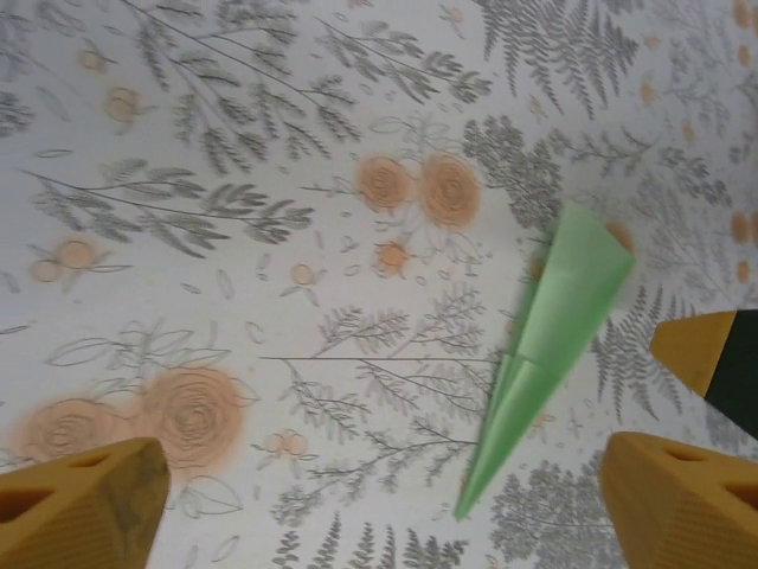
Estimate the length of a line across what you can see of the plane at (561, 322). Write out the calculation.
Actual size ≈ 17.6 cm
Edge pixels: (497, 473), (603, 224)
Size in pixels = √((603 − 497)² + (473 − 224)²) = 271 px
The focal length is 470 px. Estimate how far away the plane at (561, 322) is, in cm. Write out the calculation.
Depth = focal length × actual size ÷ size in pixels = 470 × 17.6 ÷ 271 = 30.5 cm
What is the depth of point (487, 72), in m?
0.277
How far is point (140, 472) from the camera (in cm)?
8.5
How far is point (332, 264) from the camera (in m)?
0.224
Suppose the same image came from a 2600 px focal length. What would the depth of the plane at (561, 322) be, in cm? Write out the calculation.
Depth = focal length × actual size ÷ size in pixels = 2600 × 17.6 ÷ 271 = 168.9 cm
